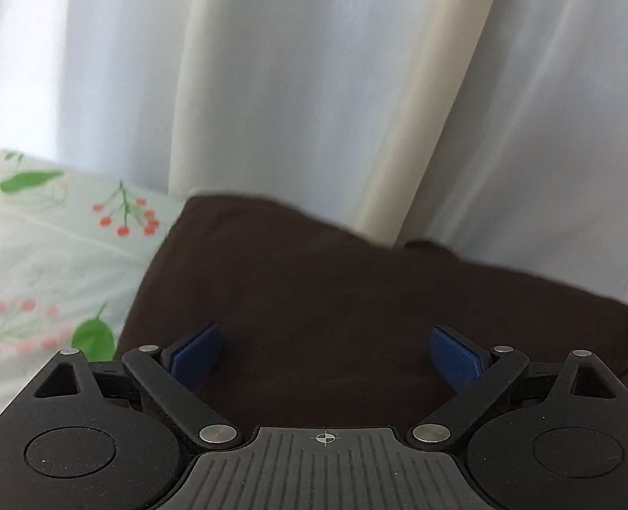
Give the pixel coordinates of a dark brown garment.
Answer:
(347, 298)

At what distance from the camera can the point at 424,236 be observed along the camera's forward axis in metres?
0.401

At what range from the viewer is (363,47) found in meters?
0.308

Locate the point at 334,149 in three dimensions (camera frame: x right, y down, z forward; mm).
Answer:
(22, -111, 367)

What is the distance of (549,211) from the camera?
0.365m

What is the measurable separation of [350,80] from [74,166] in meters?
0.377

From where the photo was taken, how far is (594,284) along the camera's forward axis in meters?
0.401

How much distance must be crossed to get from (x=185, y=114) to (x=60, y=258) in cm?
20.5

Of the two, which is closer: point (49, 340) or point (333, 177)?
point (49, 340)

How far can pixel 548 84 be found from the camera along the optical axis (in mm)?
288

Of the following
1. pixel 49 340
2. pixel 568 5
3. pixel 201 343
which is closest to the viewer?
pixel 201 343

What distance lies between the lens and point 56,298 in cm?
21.0

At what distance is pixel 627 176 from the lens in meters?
0.315

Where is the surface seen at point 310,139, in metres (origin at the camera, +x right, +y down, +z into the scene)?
(-0.004, -0.121, 0.365)

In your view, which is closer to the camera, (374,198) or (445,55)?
(445,55)

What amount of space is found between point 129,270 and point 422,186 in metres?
0.291

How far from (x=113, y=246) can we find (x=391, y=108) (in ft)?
0.954

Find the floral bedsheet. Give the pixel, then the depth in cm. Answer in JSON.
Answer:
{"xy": [33, 251], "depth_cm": 23.6}

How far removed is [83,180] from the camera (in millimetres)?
343
